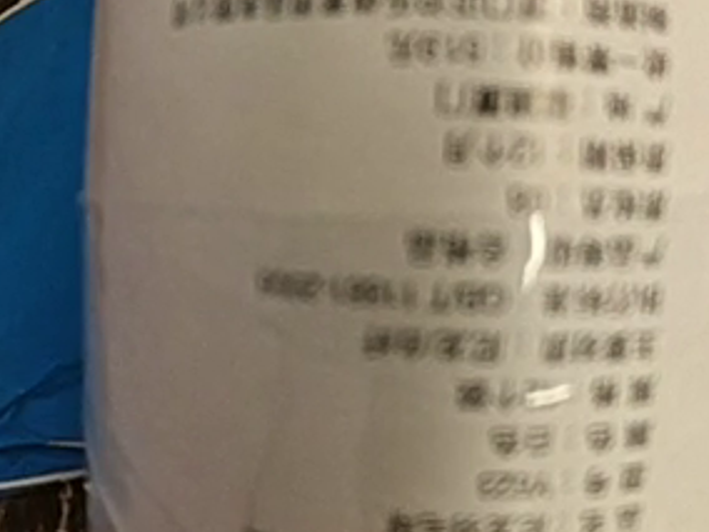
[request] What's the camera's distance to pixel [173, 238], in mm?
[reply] 47 mm.
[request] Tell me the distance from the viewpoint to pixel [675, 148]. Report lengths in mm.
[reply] 42 mm.
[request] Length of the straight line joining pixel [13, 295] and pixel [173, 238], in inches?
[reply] 10.7 in.
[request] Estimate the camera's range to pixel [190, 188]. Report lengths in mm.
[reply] 46 mm.
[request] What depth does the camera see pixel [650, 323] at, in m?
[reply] 0.043 m.
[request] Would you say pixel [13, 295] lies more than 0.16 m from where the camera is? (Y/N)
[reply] Y.
